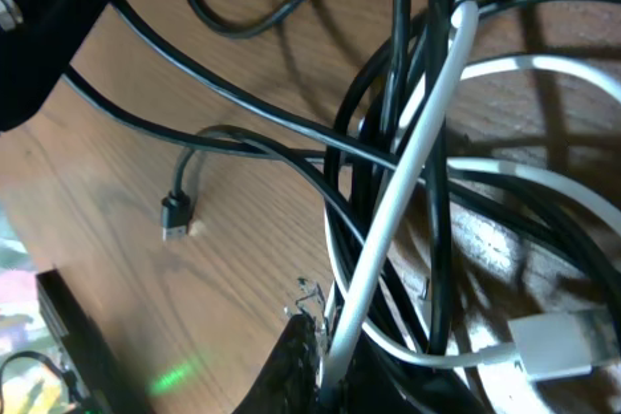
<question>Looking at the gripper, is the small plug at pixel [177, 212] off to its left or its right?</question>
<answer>Left</answer>
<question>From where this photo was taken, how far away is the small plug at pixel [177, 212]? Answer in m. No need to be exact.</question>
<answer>Approximately 0.22 metres</answer>
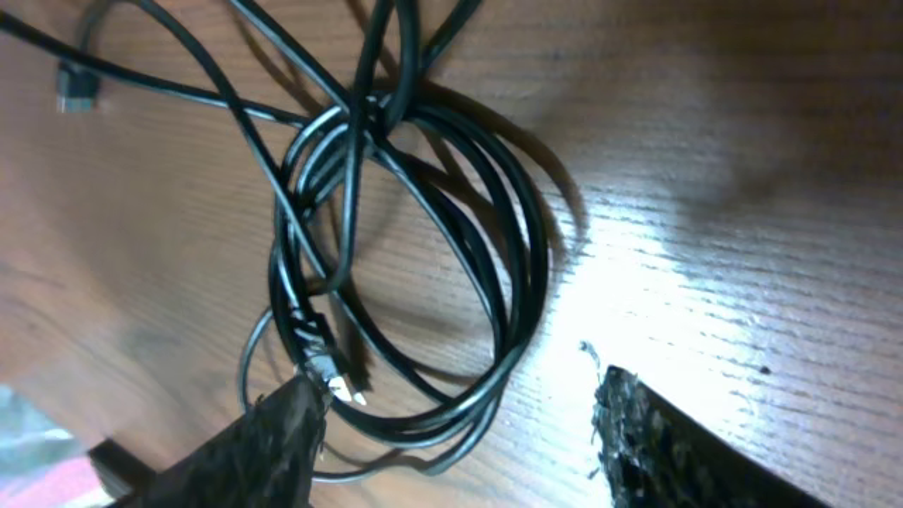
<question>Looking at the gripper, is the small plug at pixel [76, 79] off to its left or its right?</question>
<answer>Left</answer>
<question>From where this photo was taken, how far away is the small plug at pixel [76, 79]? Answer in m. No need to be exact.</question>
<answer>Approximately 0.22 metres</answer>
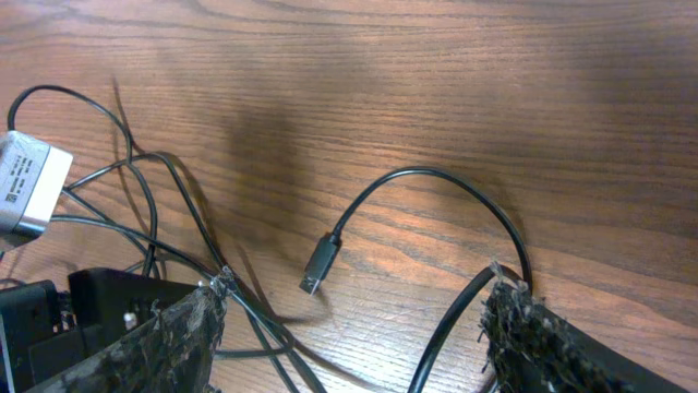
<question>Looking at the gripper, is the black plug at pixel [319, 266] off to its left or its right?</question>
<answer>Left</answer>
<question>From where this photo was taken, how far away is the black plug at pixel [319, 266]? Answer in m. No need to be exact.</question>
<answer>Approximately 0.25 metres</answer>
